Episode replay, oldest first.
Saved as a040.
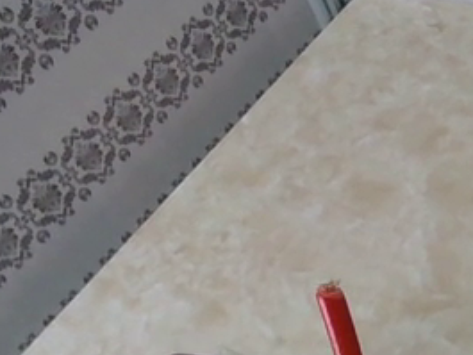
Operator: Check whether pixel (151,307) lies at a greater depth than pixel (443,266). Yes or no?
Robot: Yes
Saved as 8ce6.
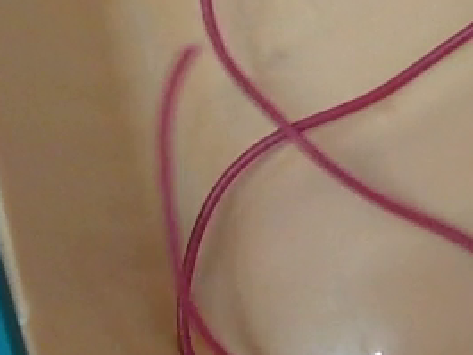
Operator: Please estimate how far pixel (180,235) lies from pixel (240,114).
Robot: 3.8 cm
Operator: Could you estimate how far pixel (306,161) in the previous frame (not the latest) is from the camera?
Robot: 70.9 cm
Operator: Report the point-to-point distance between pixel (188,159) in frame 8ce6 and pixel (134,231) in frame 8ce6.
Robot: 2.8 cm
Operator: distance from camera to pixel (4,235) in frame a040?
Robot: 73.3 cm
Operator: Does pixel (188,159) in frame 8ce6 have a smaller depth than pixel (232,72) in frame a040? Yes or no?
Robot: Yes
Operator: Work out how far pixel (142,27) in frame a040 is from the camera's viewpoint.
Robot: 76.6 cm
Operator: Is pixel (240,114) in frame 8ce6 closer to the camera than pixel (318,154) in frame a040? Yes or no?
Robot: Yes
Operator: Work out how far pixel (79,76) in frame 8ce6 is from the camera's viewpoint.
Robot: 19.3 cm
